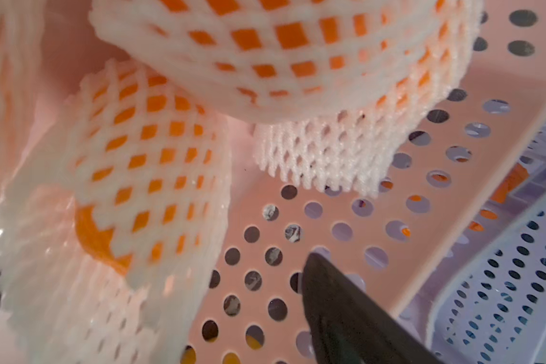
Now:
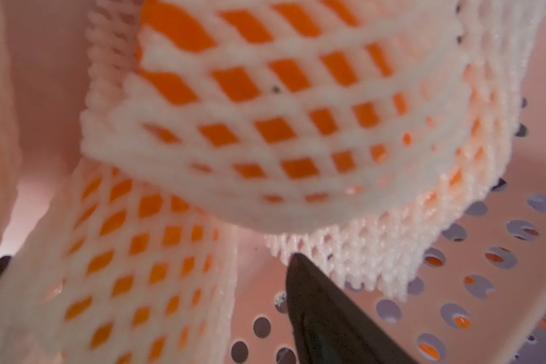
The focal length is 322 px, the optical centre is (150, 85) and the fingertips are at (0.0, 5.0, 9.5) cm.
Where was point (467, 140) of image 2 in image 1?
[435, 42]
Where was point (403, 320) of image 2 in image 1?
[377, 214]
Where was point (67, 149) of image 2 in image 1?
[68, 75]
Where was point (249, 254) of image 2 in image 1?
[240, 174]
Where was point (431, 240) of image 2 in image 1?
[401, 139]
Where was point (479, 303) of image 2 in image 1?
[441, 195]
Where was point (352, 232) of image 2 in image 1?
[332, 136]
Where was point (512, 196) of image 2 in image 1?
[470, 103]
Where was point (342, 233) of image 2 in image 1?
[323, 139]
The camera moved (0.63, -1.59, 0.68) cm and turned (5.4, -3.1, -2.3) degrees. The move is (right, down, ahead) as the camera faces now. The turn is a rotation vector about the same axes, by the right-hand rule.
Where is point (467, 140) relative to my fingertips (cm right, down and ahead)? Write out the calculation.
Same point in image 1: (435, 42)
Lens distortion: small, but non-square pixels can throw off triangulation
Estimated depth: about 10.4 cm
Right of the camera = (x - centre x) * depth / focal length = (467 - 150) * 10.4 / 322 = 10.2 cm
Down from the camera = (y - centre y) * depth / focal length = (140 - 85) * 10.4 / 322 = 1.8 cm
From the fingertips = (right, down, depth) - fingertips = (10.2, 1.8, 10.4) - (0.0, 5.0, 9.5) = (10.2, -3.2, 0.9) cm
Would the fingertips close on that exact spot? no
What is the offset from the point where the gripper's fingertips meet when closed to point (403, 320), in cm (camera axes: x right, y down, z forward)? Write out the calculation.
Same point in image 1: (377, 214)
Lens distortion: small, but non-square pixels can throw off triangulation
Estimated depth: about 12.7 cm
Right of the camera: about 10.0 cm
Down from the camera: about 8.7 cm
From the fingertips = (right, down, depth) - fingertips = (10.0, 8.7, 12.7) - (0.0, 5.0, 9.5) = (10.0, 3.7, 3.2) cm
Would the fingertips close on that exact spot? no
